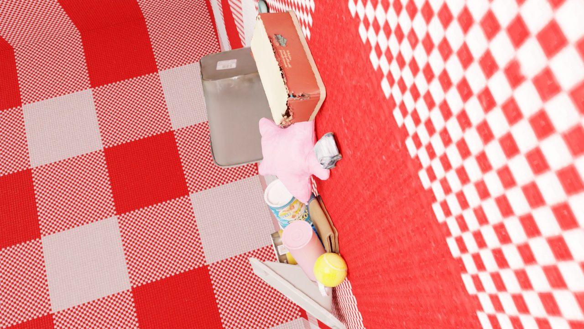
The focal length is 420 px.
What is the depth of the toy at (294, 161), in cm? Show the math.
Edge pixels: (306, 121), (306, 204)
Physical span across the line of sight ≈ 15.4 cm
Span in pixels = 204 − 121 = 83 px
Depth = focal length × physical span ÷ span in pixels = 420 × 15.4 ÷ 83 = 77.9 cm
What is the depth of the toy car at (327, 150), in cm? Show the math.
Edge pixels: (322, 136), (333, 167)
Physical span across the line of sight ≈ 5.1 cm
Span in pixels = √((333 − 322)² + (167 − 136)²) = 33 px
Depth = focal length × physical span ÷ span in pixels = 420 × 5.1 ÷ 33 = 64.9 cm
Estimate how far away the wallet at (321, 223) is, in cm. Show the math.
Edge pixels: (311, 196), (339, 253)
Physical span across the line of sight ≈ 13.2 cm
Span in pixels = √((339 − 311)² + (253 − 196)²) = 64 px
Depth = focal length × physical span ÷ span in pixels = 420 × 13.2 ÷ 64 = 86.6 cm
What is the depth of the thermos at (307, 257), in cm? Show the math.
Edge pixels: (282, 231), (327, 295)
Physical span across the line of sight ≈ 16.4 cm
Span in pixels = √((327 − 282)² + (295 − 231)²) = 78 px
Depth = focal length × physical span ÷ span in pixels = 420 × 16.4 ÷ 78 = 88.3 cm
